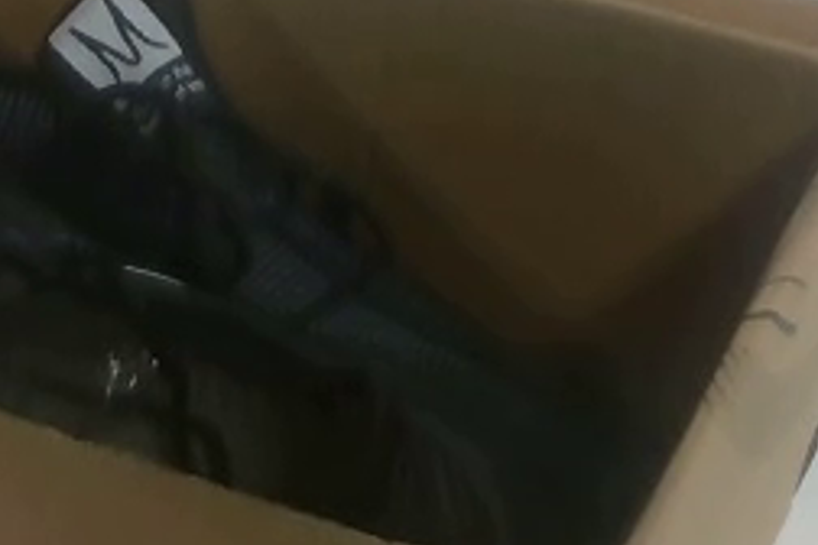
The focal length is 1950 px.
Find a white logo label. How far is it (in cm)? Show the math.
Pixel: (115, 43)
Edge pixels: (78, 5), (149, 76)
Span in pixels = √((149 − 78)² + (76 − 5)²) = 100 px
Actual span ≈ 2.5 cm
Depth = focal length × actual span ÷ span in pixels = 1950 × 2.5 ÷ 100 = 48.8 cm
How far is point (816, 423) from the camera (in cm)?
50.6
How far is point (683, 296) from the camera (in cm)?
51.2
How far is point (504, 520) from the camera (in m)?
0.44
